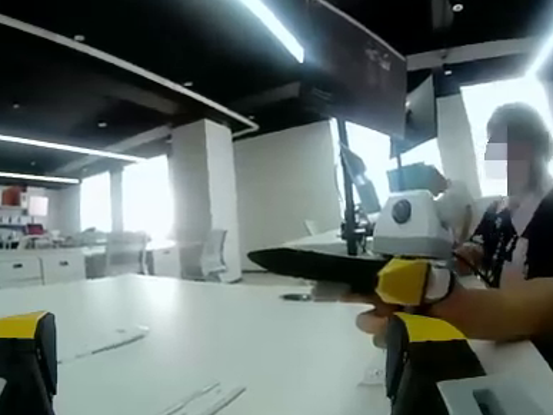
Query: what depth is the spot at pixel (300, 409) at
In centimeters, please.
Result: roughly 24.5 cm
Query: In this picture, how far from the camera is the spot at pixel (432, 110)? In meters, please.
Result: roughly 1.434 m
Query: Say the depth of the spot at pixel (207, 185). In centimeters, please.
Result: roughly 424.5 cm
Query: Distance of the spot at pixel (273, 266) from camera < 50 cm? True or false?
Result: true
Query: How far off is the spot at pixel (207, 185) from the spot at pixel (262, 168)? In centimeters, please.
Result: roughly 112.6 cm
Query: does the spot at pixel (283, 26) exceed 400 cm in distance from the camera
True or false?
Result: false
